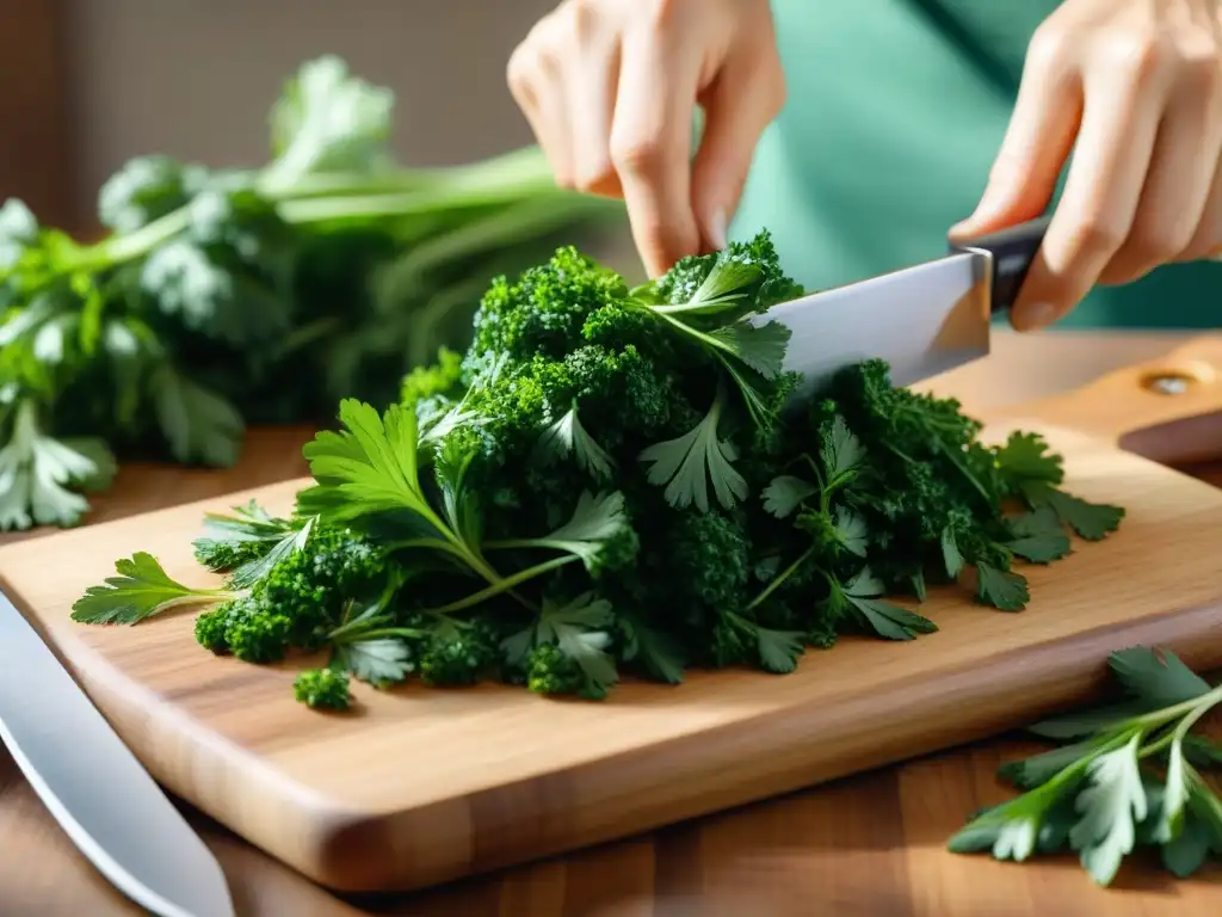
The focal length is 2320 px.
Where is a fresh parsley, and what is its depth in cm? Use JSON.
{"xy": [139, 594], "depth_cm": 66.2}
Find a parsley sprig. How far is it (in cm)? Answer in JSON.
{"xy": [437, 511], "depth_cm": 65.3}
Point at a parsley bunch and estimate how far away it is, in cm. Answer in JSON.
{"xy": [623, 504], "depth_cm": 63.1}
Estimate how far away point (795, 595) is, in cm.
66.1
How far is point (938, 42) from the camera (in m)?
0.970
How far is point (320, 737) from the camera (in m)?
0.605
